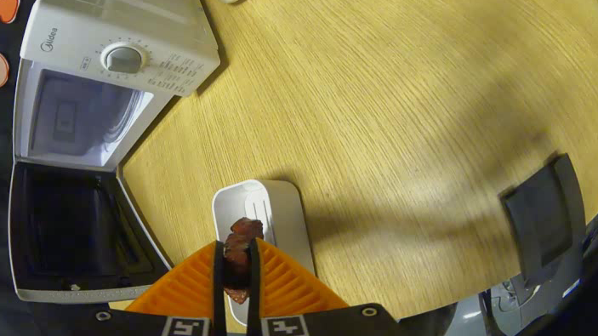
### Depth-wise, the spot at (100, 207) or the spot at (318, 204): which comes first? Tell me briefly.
The spot at (318, 204), by the look of it.

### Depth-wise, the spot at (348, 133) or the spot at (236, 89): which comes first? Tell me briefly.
The spot at (348, 133), by the look of it.

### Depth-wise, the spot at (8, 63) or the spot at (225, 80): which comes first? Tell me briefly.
The spot at (225, 80), by the look of it.

